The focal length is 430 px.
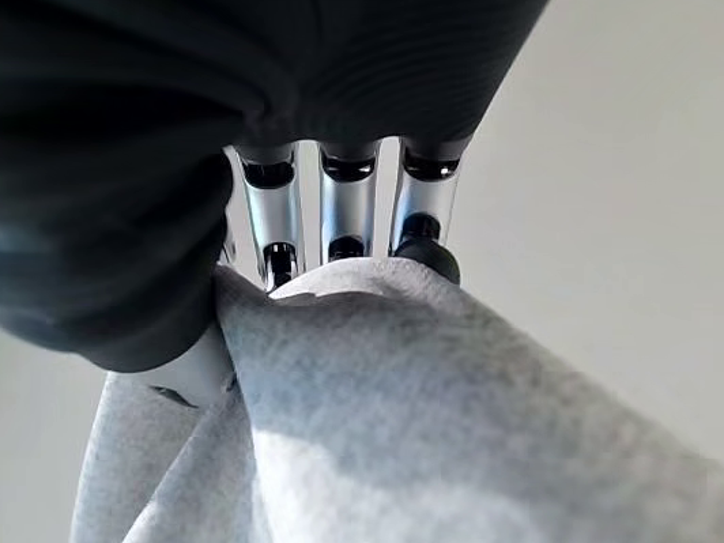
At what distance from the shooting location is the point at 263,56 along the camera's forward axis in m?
0.064

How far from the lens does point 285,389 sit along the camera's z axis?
10.3cm

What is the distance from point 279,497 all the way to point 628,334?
0.505 m

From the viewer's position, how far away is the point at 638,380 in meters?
0.483

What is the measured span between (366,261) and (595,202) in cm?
49.5

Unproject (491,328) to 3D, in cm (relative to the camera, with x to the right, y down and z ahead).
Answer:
(2.9, 1.3, 9.8)

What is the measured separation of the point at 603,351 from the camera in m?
0.493

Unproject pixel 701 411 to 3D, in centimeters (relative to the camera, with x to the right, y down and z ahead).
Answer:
(34.9, 14.5, 46.6)

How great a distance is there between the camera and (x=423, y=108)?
87 mm

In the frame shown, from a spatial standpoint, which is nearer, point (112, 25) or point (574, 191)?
point (112, 25)

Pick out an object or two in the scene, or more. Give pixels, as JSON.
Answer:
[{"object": "grey fabric", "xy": [459, 453]}]

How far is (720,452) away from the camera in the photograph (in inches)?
17.74

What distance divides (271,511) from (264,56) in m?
0.094

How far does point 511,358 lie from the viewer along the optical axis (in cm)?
9.3

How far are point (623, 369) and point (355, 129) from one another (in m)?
0.505

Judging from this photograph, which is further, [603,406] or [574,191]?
[574,191]

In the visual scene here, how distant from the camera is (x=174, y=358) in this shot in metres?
0.092

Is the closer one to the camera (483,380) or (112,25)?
(112,25)
